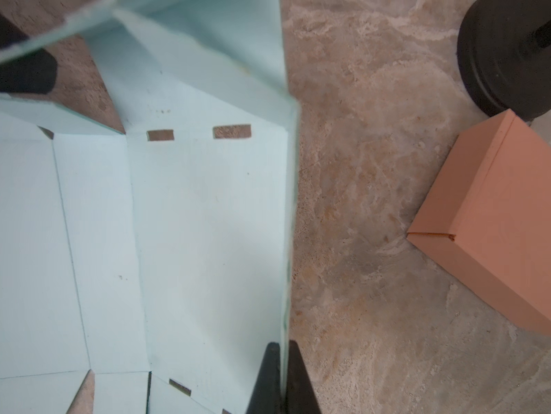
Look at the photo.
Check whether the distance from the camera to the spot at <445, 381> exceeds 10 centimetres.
yes

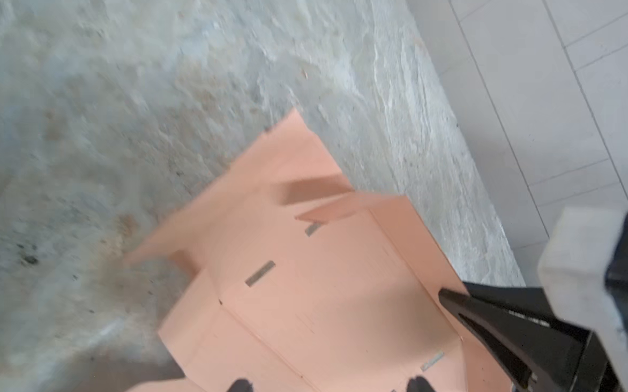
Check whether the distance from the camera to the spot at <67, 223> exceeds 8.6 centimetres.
yes

